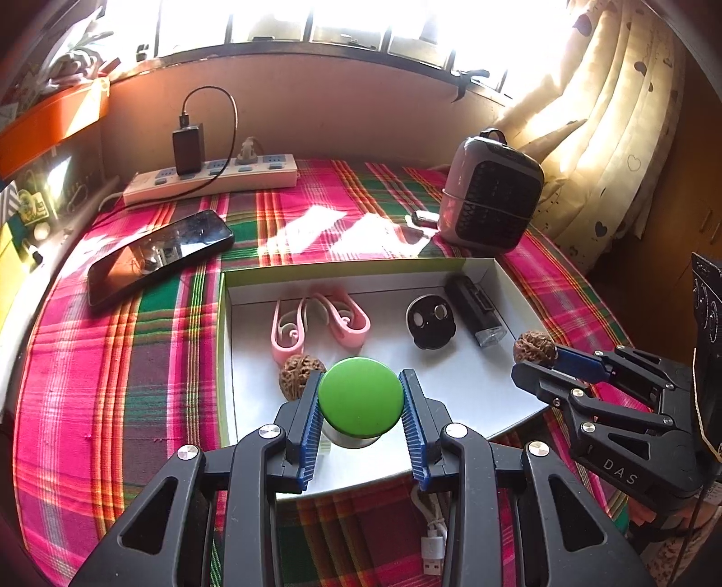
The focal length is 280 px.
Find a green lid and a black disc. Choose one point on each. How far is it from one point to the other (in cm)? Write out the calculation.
Green lid: pixel (361, 397), depth: about 9.8 cm
Black disc: pixel (429, 321), depth: about 20.1 cm
Difference across the image: about 5.5 cm
Depth difference = 20.1 - 9.8 = 10.3 cm
Total distance = sqrt(difference across the image^2 + depth difference^2) = sqrt(5.5^2 + 10.3^2) = 11.7 cm
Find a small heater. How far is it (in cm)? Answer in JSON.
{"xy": [492, 193], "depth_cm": 25.7}
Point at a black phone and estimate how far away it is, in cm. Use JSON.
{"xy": [157, 252], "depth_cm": 20.8}
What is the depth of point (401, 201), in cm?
37.3
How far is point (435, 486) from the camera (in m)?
0.064
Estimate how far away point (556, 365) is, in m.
0.155
